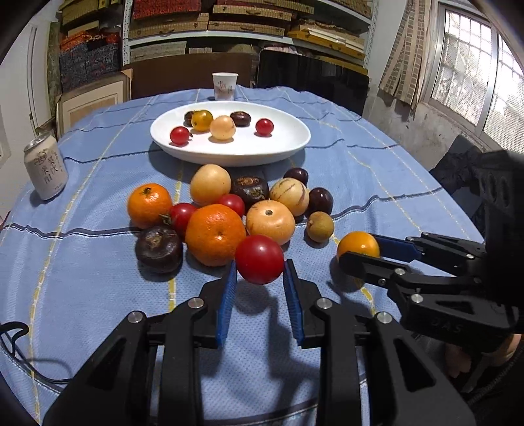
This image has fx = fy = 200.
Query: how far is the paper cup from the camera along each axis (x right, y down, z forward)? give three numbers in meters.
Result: [-0.093, -0.362, 0.452]
